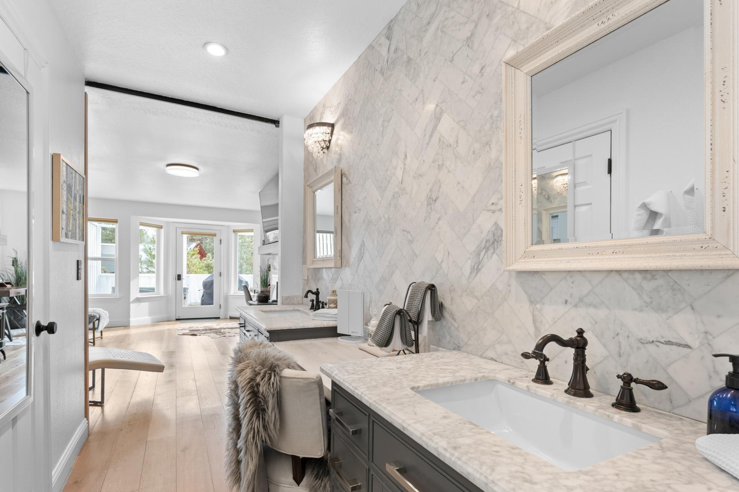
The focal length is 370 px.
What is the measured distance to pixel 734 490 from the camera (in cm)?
57

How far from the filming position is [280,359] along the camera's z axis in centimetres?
138

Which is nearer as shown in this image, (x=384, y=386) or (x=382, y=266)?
(x=384, y=386)

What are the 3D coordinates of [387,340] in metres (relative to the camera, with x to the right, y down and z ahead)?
(0.08, 0.42, 1.67)

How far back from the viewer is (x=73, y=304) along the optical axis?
228 centimetres

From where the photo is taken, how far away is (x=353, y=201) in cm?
263

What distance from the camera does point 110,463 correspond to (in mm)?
2212

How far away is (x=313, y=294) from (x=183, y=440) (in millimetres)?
1397

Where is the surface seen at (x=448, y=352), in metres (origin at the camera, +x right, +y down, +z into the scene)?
(0.32, 0.44, 1.54)

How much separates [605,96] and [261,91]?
2.69 m

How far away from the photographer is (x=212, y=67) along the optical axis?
107 inches

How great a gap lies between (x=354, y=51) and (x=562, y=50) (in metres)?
1.72

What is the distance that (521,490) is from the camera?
1.85 feet

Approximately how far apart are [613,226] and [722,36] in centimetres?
45

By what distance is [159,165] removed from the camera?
5.07m

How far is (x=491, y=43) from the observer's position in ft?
4.79

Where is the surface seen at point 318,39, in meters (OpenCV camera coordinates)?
(-0.33, -1.33, 2.43)

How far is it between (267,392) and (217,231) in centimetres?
806

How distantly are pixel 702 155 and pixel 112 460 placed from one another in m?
3.12

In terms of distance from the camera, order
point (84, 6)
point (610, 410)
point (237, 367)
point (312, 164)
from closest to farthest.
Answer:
1. point (610, 410)
2. point (237, 367)
3. point (84, 6)
4. point (312, 164)

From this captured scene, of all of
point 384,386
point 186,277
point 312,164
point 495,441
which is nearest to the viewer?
point 495,441

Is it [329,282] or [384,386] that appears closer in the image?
[384,386]
